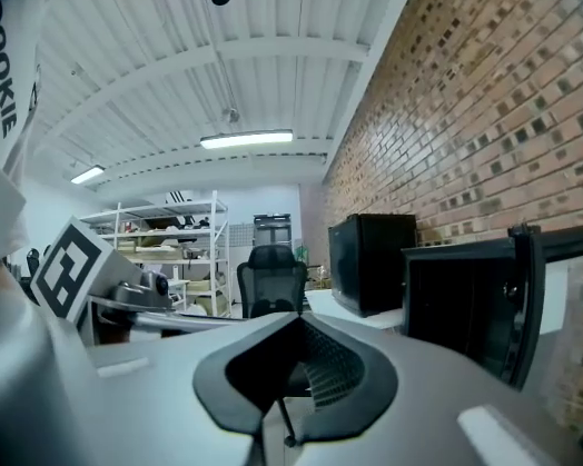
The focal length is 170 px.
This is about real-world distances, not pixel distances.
If I drew a straight line from point (224, 125) to point (278, 146), how long would it be?
=> It comes to 0.92 metres.
Pick the nearer of point (406, 253) and point (239, 238).
=> Point (406, 253), I think.
Estimate the distance between the camera and point (278, 146).
=> That's 2.59 metres.
How far apart are point (239, 238) and point (234, 227) in real space, point to point?
=> I get 0.27 metres.
quick q: point (224, 125) farther from cam than point (307, 155)? Write 1 for yes and 0 for no.
=> 0
How far is point (307, 155) located from point (224, 177)?
=> Around 1.56 metres, point to point.
Need the farther of point (234, 227) and point (224, 177) from the camera.
=> That's point (234, 227).
